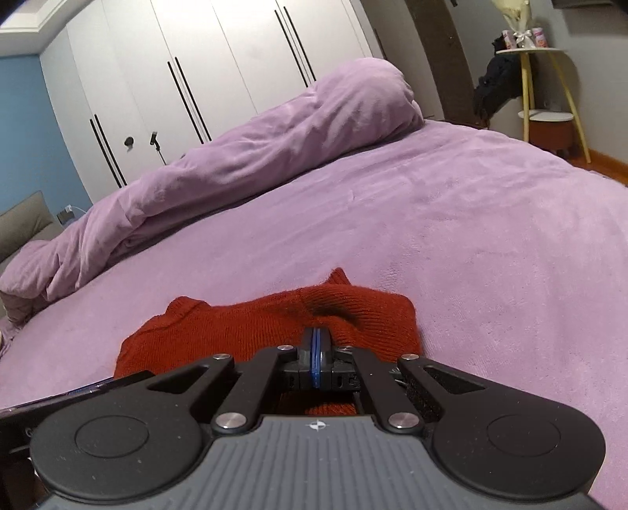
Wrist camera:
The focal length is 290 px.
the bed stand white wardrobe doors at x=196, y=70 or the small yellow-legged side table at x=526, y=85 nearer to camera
small yellow-legged side table

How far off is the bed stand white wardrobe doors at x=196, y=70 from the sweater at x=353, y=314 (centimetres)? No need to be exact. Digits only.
204

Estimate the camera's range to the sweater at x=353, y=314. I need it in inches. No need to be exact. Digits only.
5

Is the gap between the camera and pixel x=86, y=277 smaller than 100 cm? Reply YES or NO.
YES.

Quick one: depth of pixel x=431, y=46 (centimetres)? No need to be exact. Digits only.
232

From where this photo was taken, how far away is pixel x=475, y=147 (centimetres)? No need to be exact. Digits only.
33

